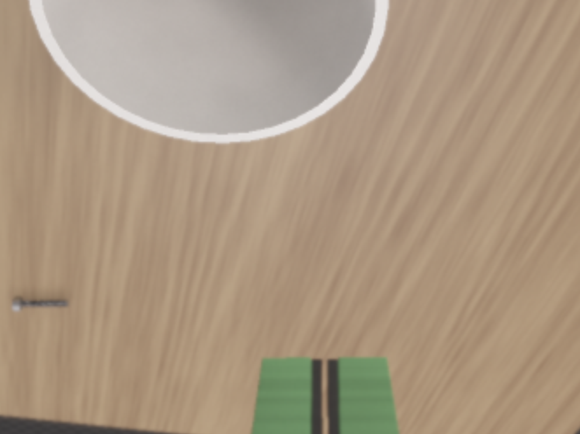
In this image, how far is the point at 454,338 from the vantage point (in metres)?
0.500

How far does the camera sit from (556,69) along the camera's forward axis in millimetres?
359

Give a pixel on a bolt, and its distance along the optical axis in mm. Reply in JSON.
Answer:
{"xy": [21, 303], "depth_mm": 468}

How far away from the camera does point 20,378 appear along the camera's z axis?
0.529 meters

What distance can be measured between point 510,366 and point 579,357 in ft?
0.134

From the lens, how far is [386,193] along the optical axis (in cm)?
41.3

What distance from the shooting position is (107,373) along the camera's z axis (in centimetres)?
52.5

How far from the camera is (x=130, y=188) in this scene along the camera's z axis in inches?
16.18

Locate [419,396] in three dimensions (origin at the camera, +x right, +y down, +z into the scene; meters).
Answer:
(0.082, 0.114, 0.545)

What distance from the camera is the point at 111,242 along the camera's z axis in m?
0.439

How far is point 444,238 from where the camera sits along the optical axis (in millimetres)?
437

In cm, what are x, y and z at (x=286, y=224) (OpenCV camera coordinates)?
(-0.2, 0.4, 43.0)
